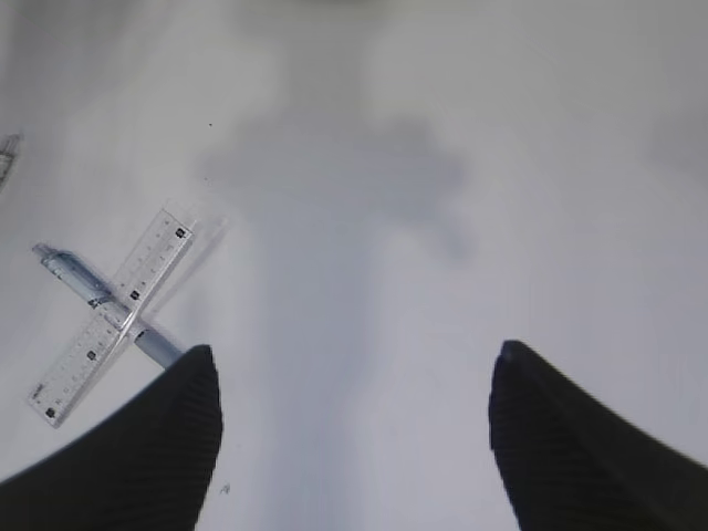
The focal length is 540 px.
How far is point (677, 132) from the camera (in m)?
0.33
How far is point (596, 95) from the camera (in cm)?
33.2
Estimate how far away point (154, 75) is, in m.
0.37
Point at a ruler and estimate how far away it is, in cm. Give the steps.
Location: (55, 395)
Edge pixels: (44, 418), (185, 223)
Apparent size = sqrt((185 - 44)^2 + (418 - 223)^2) = 241 px
Physical size ≈ 16.1 cm
Distance = focal length * physical size / apparent size = 540 * 16.1 / 241 = 36.1 cm
